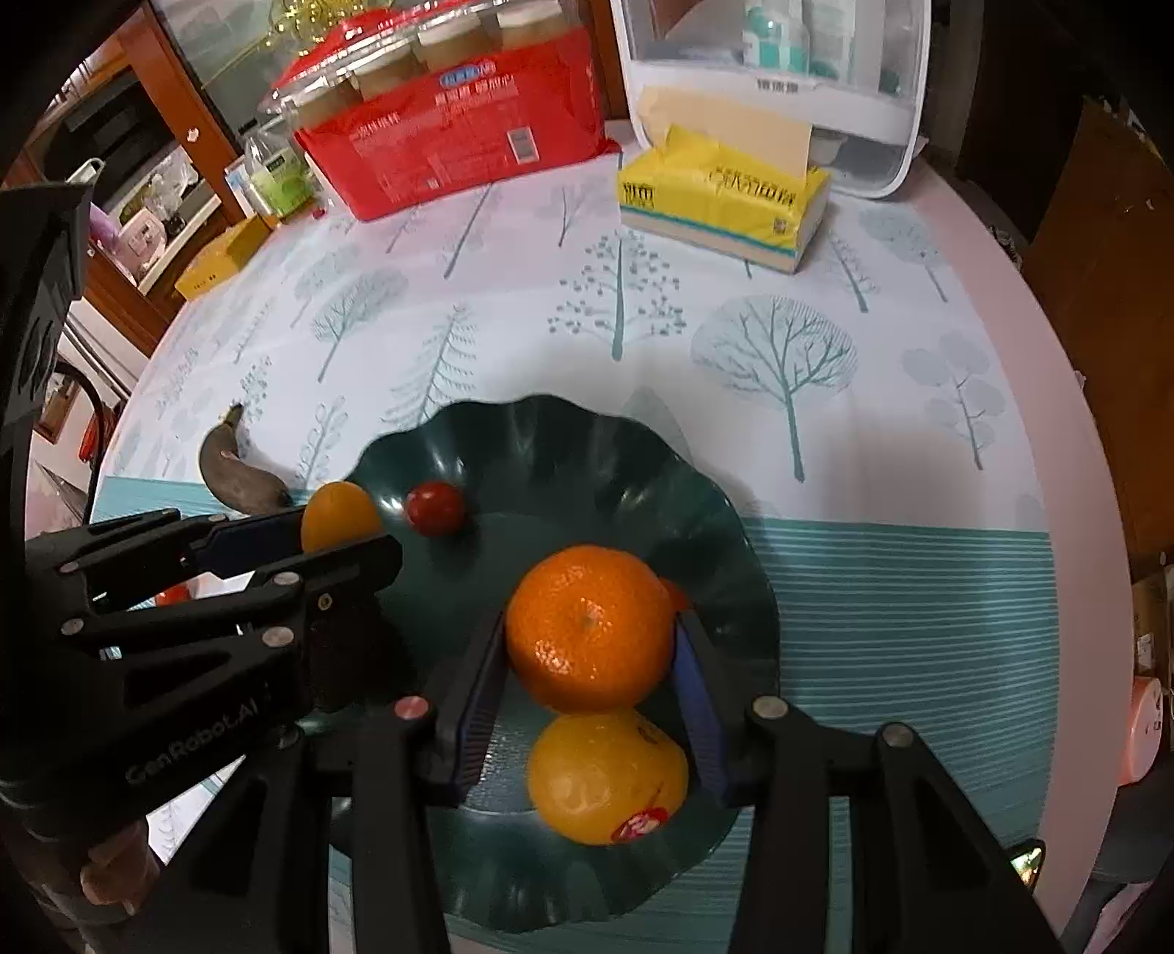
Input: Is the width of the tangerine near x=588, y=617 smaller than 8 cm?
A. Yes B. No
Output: A
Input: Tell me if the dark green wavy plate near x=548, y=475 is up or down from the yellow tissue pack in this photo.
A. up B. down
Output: B
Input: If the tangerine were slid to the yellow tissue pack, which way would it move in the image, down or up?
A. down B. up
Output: B
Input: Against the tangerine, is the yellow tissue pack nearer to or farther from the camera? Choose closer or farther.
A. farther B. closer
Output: A
